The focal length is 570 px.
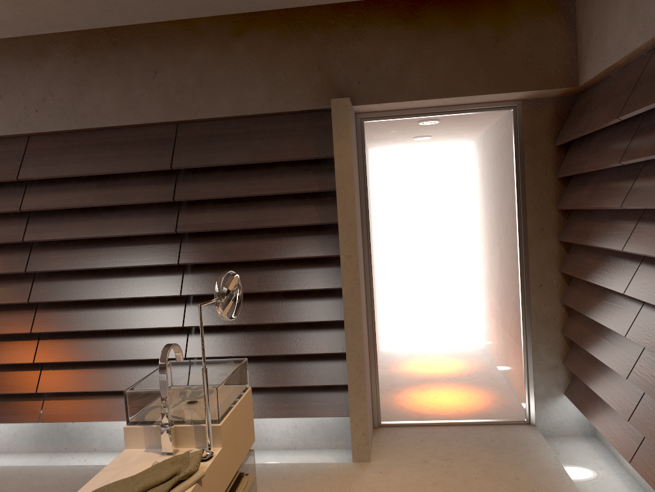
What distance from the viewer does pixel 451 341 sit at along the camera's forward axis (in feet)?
11.8

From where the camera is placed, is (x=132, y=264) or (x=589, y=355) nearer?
(x=589, y=355)

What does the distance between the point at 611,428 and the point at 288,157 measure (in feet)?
7.20

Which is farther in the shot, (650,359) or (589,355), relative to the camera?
(589,355)

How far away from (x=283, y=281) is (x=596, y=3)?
2.20m

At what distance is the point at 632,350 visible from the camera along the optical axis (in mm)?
2559

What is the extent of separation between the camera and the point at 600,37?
9.13 ft

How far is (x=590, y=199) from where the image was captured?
9.49 feet

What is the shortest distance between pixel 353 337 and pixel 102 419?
168cm

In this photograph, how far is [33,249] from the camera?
3.56 metres

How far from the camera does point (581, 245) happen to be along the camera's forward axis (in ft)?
10.8

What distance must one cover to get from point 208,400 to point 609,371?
2.07m

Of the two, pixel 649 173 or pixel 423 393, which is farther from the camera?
pixel 423 393

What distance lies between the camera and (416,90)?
3241 mm

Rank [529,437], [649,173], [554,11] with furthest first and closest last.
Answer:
[529,437]
[554,11]
[649,173]

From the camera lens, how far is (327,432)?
139 inches

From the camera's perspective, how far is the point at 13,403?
362 cm

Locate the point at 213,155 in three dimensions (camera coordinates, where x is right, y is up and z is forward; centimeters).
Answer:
(-67, 53, 335)

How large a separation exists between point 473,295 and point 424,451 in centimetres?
98

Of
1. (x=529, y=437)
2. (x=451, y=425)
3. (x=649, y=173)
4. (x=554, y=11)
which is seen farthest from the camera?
(x=451, y=425)

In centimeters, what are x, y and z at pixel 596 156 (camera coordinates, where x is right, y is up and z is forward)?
(133, 44, 280)

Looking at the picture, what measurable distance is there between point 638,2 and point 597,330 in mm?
1602

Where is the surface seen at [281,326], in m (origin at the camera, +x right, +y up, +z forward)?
(-0.28, -0.48, 3.42)
